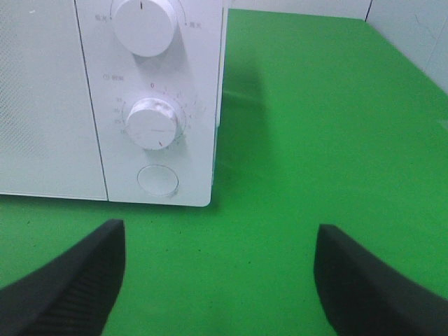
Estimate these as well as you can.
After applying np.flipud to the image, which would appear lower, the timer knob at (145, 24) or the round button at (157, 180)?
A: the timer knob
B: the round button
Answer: A
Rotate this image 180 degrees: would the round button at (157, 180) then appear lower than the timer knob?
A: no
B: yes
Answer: A
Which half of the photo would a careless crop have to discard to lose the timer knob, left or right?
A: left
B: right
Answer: A
